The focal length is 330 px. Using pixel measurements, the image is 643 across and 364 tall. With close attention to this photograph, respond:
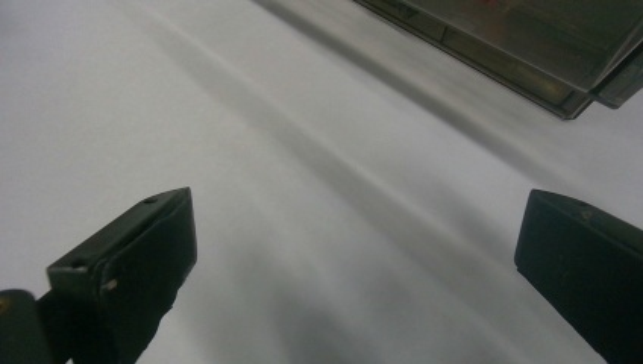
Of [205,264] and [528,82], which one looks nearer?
[205,264]

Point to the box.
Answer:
[531,46]

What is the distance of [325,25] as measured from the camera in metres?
0.21

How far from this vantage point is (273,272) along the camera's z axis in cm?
13.4

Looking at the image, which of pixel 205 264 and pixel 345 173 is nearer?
pixel 205 264

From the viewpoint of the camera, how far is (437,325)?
0.12 meters

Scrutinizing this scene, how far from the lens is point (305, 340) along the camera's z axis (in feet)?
0.40

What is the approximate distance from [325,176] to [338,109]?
0.04 meters

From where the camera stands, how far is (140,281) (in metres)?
0.06

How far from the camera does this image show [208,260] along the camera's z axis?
137 millimetres

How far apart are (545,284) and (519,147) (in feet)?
0.33

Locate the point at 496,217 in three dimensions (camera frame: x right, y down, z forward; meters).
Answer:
(0.077, 0.016, 0.145)

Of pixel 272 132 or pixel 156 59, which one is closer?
pixel 272 132

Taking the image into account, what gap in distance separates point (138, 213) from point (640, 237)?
0.10 metres

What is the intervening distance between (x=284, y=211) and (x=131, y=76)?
0.12 m

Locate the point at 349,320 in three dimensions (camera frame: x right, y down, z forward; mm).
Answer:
(11, 53, 125)

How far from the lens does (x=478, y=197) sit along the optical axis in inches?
5.88

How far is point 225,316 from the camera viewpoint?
0.13 meters
